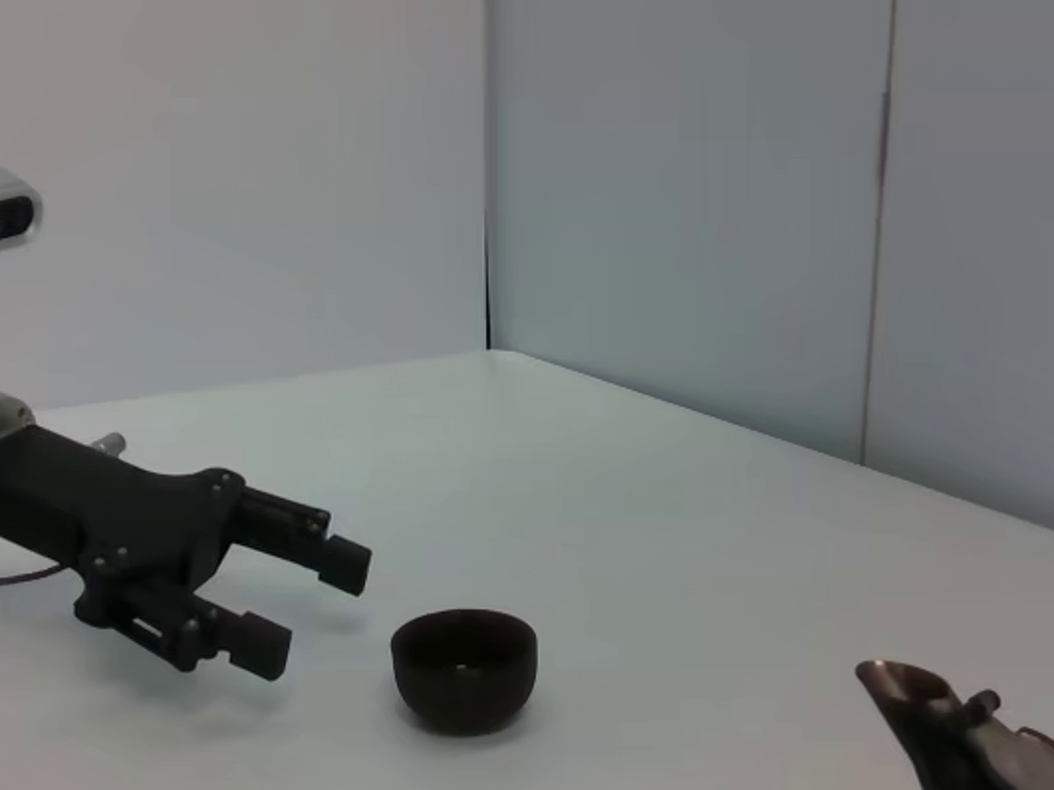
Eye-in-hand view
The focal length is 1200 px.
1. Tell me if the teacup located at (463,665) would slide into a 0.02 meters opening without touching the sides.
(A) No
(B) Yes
(A)
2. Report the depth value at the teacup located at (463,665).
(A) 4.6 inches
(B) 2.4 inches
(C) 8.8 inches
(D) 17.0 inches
(D)
